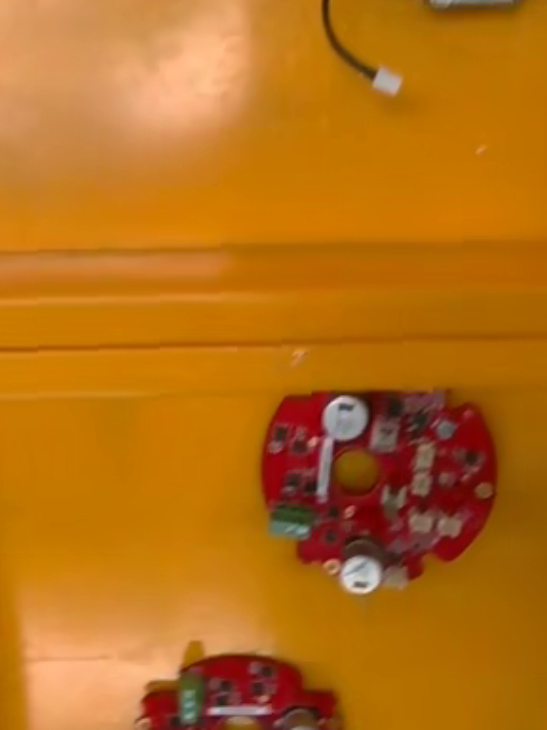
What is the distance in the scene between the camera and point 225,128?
0.264m

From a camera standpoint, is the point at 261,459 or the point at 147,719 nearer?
the point at 261,459

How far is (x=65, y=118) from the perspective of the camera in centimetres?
26.3

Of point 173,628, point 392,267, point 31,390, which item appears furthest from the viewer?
point 173,628

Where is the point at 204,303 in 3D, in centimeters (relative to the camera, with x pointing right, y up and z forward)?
(-2.0, 1.7, 21.5)

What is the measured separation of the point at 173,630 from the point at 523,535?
15.3 cm

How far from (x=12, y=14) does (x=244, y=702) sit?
0.922ft

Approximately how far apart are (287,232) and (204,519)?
0.390ft

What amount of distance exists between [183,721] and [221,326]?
19.3cm

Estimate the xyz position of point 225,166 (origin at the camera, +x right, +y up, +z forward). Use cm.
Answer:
(-1.7, 6.9, 26.7)

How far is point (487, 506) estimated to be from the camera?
28.3 centimetres

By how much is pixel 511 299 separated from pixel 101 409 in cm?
15.9

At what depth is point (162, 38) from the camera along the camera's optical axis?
10.11 inches

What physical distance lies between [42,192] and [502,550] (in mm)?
227

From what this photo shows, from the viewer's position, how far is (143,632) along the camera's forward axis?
0.315 metres

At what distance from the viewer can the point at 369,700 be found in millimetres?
324

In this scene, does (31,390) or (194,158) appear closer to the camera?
(31,390)

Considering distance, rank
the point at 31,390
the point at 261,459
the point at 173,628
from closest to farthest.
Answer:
the point at 31,390, the point at 261,459, the point at 173,628

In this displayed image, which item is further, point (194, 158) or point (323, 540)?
point (323, 540)

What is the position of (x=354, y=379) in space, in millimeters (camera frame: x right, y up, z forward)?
(24, -4, 220)

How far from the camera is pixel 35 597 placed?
1.021 ft

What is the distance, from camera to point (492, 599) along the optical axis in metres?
0.311

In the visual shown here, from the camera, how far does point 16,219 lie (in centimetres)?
27.2
